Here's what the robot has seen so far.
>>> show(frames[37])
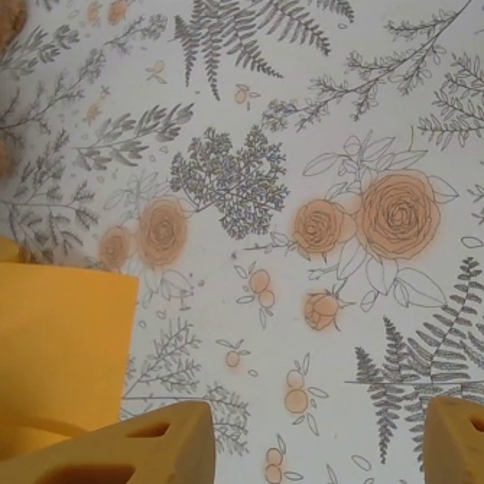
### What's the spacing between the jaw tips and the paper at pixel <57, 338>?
Roughly 30.9 cm

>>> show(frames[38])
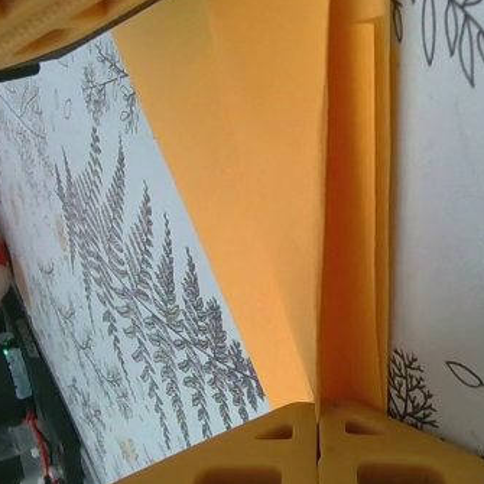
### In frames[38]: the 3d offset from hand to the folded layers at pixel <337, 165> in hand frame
0.2 cm to the right / 4.4 cm up / 0.5 cm forward

